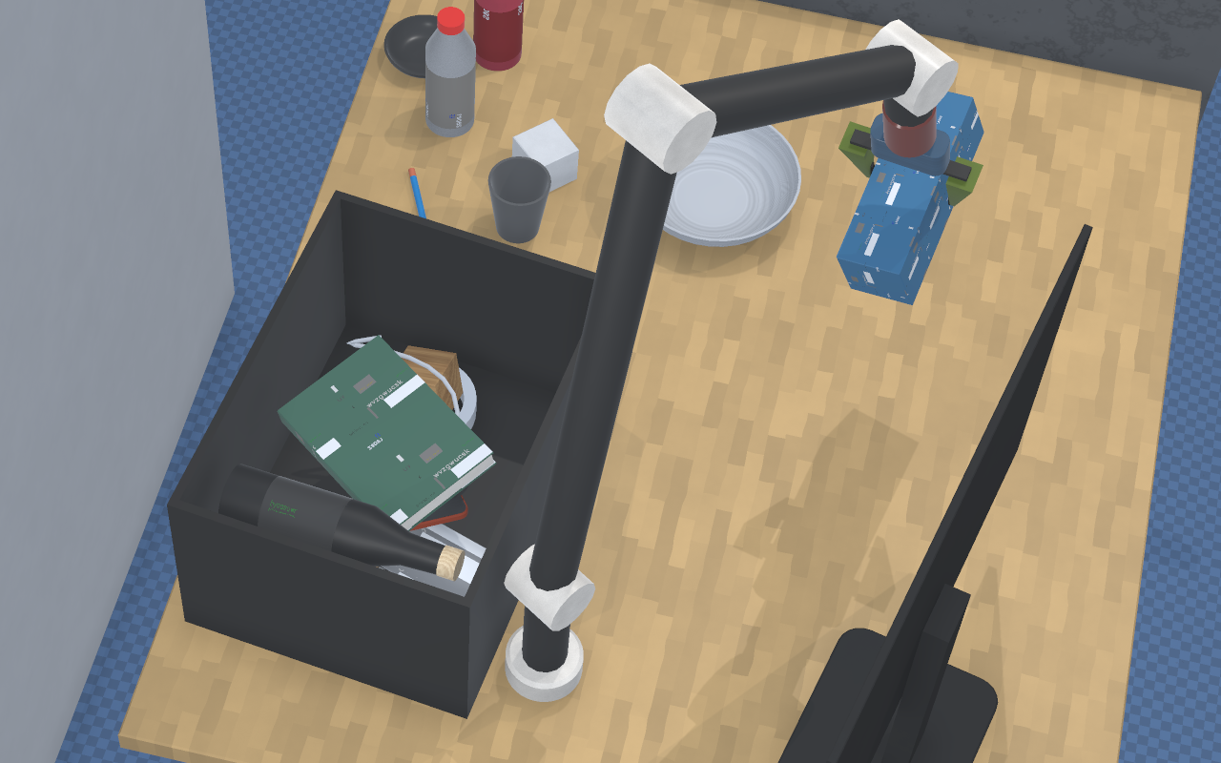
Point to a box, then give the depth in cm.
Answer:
(905, 214), 247.9 cm

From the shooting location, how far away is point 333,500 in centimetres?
246.8

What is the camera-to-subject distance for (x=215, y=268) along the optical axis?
147.80 inches

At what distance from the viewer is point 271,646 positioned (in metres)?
2.595

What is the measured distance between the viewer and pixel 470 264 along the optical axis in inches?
104.84

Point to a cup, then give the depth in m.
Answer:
[519,197], 2.917 m

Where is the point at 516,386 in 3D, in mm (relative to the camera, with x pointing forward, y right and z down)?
(2796, -100, 6)

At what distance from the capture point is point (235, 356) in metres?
3.845

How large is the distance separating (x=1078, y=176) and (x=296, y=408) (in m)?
0.978

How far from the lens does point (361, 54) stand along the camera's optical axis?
4186 millimetres

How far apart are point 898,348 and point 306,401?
0.669m

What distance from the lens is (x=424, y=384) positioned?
2.579m

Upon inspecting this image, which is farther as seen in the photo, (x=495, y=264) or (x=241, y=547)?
(x=495, y=264)

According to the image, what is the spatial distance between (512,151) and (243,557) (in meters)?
0.678

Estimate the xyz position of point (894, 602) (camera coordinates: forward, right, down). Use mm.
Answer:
(2677, 288, 224)

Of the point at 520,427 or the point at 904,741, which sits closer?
the point at 904,741

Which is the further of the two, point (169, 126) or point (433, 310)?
point (169, 126)

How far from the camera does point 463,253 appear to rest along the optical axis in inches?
104.40

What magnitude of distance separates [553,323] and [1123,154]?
755 mm
